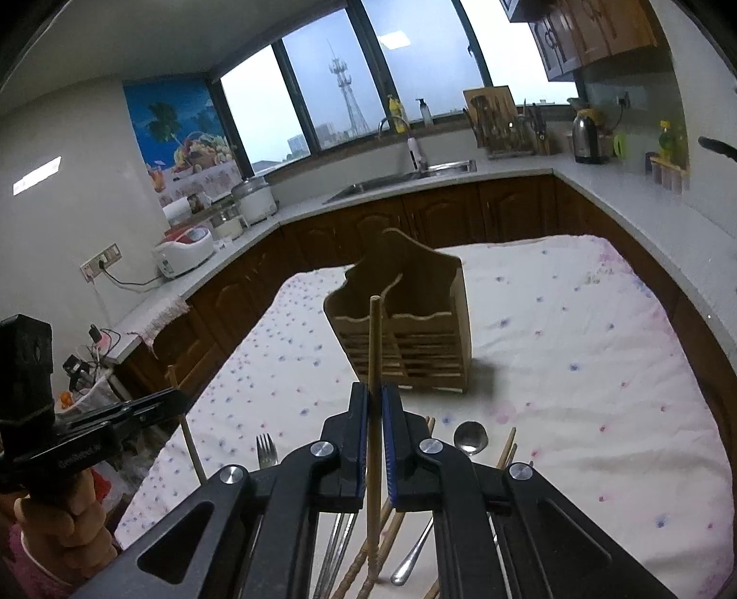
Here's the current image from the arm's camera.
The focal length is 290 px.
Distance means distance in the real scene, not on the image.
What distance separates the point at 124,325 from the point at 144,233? 60.6 centimeters.
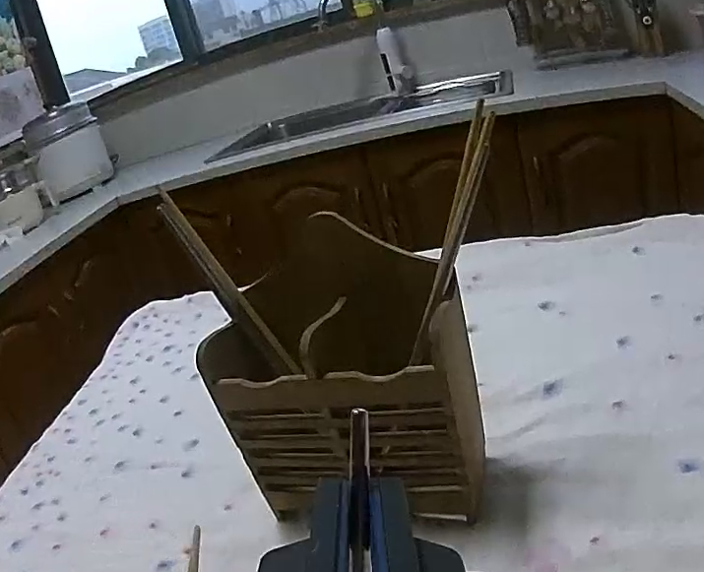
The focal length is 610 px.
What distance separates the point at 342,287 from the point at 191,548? 21.1 centimeters.
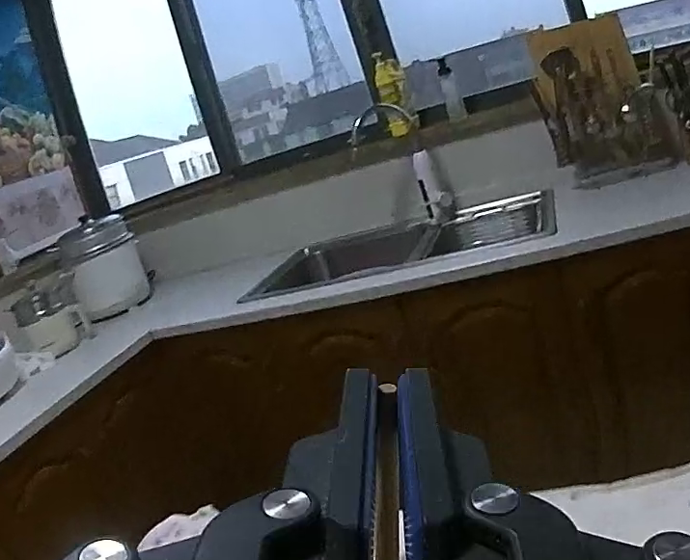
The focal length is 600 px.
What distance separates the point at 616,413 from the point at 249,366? 90.0 centimeters.
